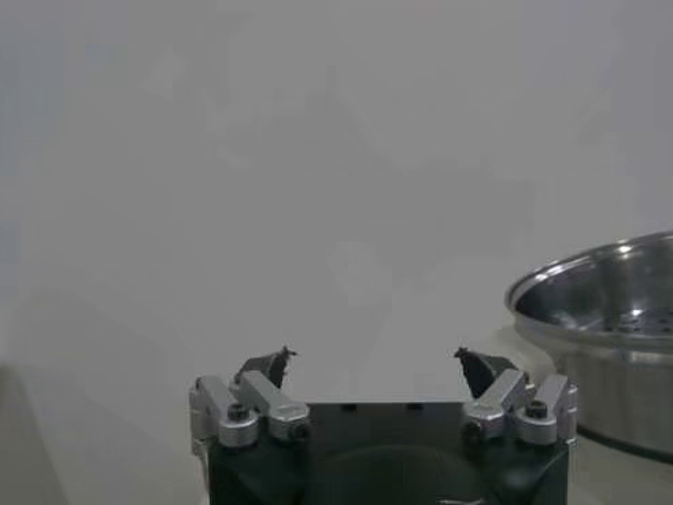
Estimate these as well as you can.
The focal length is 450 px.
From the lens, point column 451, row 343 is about 65 cm away.
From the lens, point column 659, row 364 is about 23 cm away.
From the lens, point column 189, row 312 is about 64 cm away.
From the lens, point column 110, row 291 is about 64 cm away.
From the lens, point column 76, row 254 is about 63 cm away.
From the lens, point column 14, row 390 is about 66 cm away.
